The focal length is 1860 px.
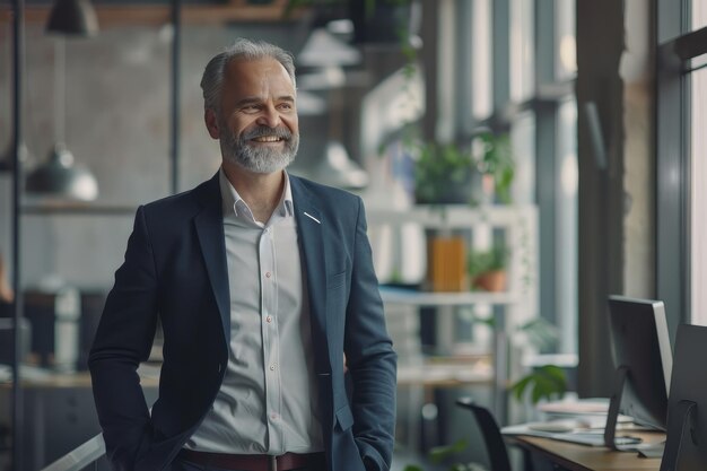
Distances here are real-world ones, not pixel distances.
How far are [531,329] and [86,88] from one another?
30.9 ft

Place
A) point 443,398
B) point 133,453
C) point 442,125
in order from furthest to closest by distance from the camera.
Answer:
point 442,125
point 443,398
point 133,453

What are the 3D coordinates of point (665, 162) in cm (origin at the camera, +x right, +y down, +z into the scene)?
(110, -26, 652)

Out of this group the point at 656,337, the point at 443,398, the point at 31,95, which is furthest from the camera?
the point at 31,95

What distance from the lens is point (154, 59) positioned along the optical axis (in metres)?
18.4

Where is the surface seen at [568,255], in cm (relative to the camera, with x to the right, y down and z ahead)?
(121, 11, 1041)

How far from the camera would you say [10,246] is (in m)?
17.3

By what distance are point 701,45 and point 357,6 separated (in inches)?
189

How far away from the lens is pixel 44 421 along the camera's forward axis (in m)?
9.52

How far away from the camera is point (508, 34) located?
39.4 ft

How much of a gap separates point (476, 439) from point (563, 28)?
2260mm

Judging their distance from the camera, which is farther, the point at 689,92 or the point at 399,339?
the point at 399,339

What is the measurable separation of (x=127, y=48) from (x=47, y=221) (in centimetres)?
188

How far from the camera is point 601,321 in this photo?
6.94 m

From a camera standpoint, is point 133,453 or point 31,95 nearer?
point 133,453

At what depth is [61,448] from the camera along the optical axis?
18.7 ft

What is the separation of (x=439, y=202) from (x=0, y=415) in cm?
270

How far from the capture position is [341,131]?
1911 centimetres

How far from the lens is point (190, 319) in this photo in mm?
3690

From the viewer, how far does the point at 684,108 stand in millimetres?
6540

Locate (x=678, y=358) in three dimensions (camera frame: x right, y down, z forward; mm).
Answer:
(819, 311, 4682)

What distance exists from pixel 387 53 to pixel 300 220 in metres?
14.1

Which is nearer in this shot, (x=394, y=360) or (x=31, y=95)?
(x=394, y=360)
